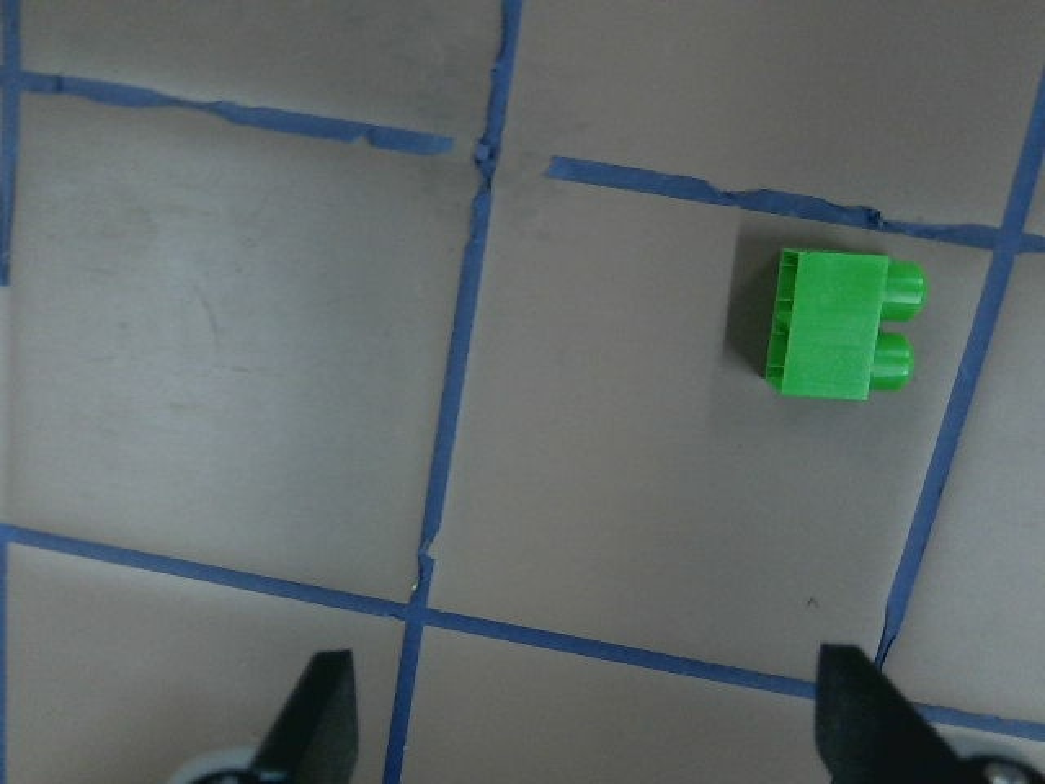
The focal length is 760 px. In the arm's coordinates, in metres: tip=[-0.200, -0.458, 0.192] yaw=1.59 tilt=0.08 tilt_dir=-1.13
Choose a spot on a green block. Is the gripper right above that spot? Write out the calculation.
Green block: pixel (828, 347)
Going straight down, the gripper lands at: (582, 444)
Gap right in the image ≈ 0.106 m
Gap up in the image ≈ 0.050 m
Image right, in the arm's axes = (cos(yaw), sin(yaw)) = (cos(1.59), sin(1.59)) = (-0.019, 1.000)
Image up, in the arm's axes = (-sin(yaw), cos(yaw)) = (-1.000, -0.019)
Move = gap right × image right + gap up × image up = 0.106 × (-0.019, 1.000) + 0.050 × (-1.000, -0.019) = (-0.052, 0.105) m
New position = tip + move = (-0.200, -0.458) + (-0.052, 0.105) = (-0.252, -0.353) m
Distance to move = √((-0.052)² + 0.105²) = 0.117 m
Lined up (within 0.02 m)? 0.117 ≥ 0.02, so no
